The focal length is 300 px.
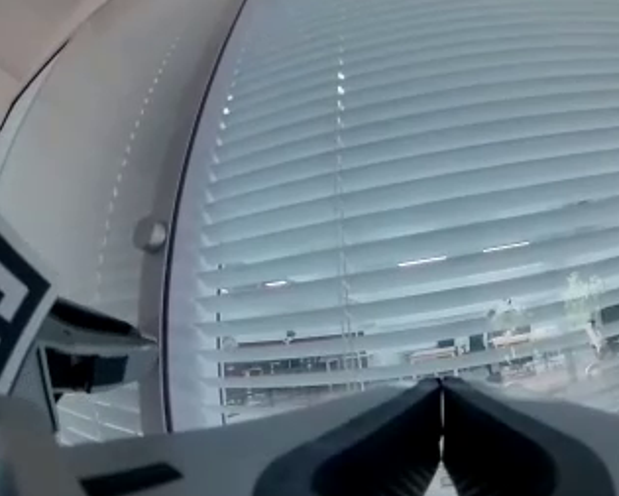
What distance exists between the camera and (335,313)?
0.774 ft

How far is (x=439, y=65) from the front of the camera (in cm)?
26.1

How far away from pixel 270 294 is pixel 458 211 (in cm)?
17.2

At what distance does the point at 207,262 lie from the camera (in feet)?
1.004

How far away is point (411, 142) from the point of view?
246 millimetres

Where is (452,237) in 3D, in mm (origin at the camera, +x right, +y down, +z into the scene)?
(107, -8, 207)

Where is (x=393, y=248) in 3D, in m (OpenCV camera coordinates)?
(0.064, 0.001, 0.227)

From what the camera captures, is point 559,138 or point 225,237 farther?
point 225,237

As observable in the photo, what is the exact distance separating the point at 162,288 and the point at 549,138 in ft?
1.256

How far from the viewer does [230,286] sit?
288mm

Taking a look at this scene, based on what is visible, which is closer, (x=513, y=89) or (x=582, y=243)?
(x=582, y=243)

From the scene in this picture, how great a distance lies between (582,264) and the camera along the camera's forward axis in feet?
0.507

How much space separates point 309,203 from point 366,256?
0.246 ft

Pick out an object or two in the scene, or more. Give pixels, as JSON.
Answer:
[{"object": "window blinds", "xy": [553, 132]}]

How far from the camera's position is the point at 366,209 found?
247mm

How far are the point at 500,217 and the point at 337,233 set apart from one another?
135mm

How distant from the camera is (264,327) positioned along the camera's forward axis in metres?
0.261
